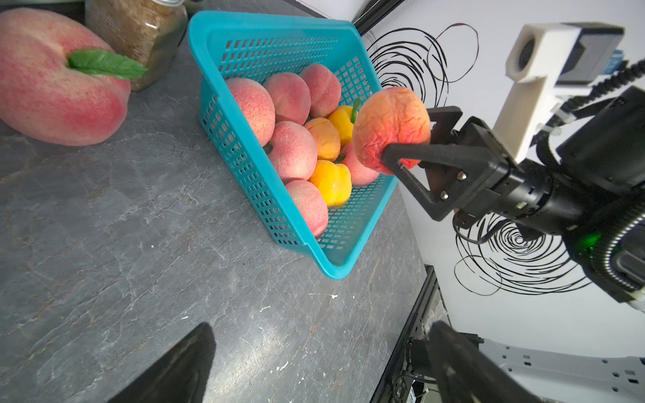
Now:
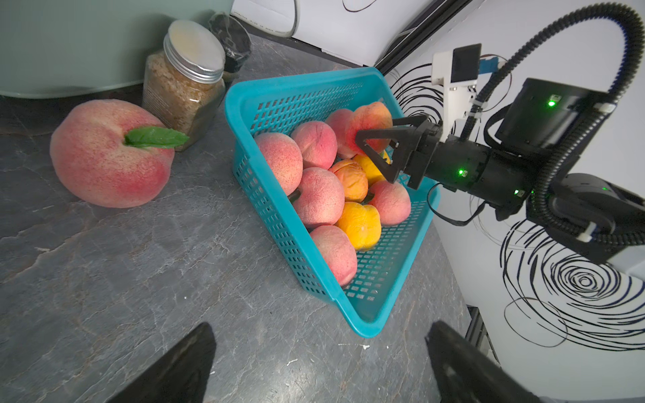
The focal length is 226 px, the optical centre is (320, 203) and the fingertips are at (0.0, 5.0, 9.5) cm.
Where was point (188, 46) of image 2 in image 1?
out of view
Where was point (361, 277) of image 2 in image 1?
[332, 231]
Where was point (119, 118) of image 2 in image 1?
[58, 34]
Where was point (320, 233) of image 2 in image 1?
[293, 187]
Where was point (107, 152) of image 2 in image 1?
[47, 72]
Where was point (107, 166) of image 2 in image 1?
[48, 89]
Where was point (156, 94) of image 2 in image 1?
[102, 13]
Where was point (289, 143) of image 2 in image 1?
[261, 90]
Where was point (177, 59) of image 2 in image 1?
out of view
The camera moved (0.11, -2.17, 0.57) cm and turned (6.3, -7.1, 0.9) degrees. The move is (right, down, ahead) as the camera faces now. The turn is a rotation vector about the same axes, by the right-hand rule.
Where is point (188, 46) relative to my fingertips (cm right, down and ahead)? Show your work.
Match in image 1: out of view, so can't triangulate
Estimated depth ≈ 17.0 cm
Right of the camera ≈ -9.9 cm
Down from the camera ≈ -11.1 cm
From the fingertips = (right, down, depth) - fingertips = (-9.9, -11.1, 17.0) - (0.0, 5.0, 9.5) = (-9.9, -16.1, 7.5) cm
Between the fingers? no
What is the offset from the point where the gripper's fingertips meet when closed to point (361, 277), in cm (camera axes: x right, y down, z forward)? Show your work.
Match in image 1: (332, 231)
Lens distortion: small, but non-square pixels can throw off triangulation
Estimated depth ≈ 29.7 cm
Right of the camera ≈ 5.5 cm
Down from the camera ≈ 9.1 cm
From the fingertips = (right, down, depth) - fingertips = (5.5, 9.1, 29.7) - (0.0, 5.0, 9.5) = (5.5, 4.1, 20.2) cm
Between the fingers? no
